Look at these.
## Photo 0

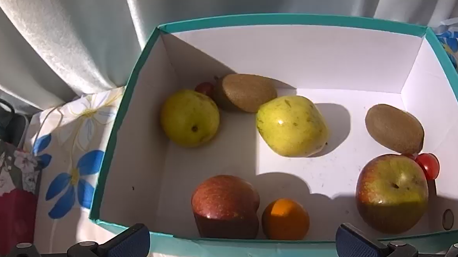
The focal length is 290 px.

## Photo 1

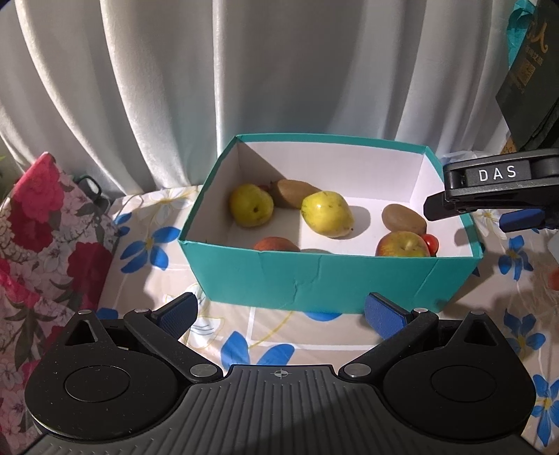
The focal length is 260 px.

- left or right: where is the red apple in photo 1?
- Right.
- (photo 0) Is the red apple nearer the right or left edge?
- Right.
